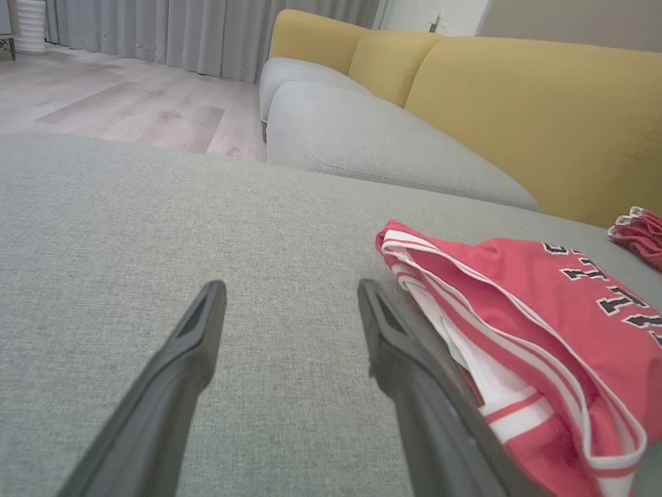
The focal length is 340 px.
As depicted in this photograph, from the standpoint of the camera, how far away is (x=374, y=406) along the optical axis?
0.557 ft

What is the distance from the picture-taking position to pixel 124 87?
2.065 meters

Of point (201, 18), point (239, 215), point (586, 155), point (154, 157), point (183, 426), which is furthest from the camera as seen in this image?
point (201, 18)

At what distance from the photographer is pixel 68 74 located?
79.80 inches

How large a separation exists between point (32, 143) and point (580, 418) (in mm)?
497

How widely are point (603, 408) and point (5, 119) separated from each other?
188.5cm

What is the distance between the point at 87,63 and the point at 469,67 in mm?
2804

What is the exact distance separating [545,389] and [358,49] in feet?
9.081

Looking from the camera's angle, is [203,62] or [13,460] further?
[203,62]

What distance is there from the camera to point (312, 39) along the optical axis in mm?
2532

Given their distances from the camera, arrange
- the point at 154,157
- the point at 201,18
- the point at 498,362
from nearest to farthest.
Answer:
the point at 498,362 → the point at 154,157 → the point at 201,18

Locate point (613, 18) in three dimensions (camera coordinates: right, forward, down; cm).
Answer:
(84.0, 107.2, -68.6)

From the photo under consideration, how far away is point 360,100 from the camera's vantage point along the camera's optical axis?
1.223 metres

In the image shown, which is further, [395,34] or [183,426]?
[395,34]

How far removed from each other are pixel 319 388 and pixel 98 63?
3377mm

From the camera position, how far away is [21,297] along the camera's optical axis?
15.5 cm

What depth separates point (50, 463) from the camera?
0.108m

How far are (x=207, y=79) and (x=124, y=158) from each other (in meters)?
3.103

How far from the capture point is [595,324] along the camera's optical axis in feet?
0.741

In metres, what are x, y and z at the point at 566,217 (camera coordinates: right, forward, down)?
(0.518, 0.799, -0.068)

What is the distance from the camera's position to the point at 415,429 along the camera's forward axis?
0.229 ft

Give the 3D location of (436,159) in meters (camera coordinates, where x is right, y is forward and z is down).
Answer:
(0.224, 0.761, -0.189)
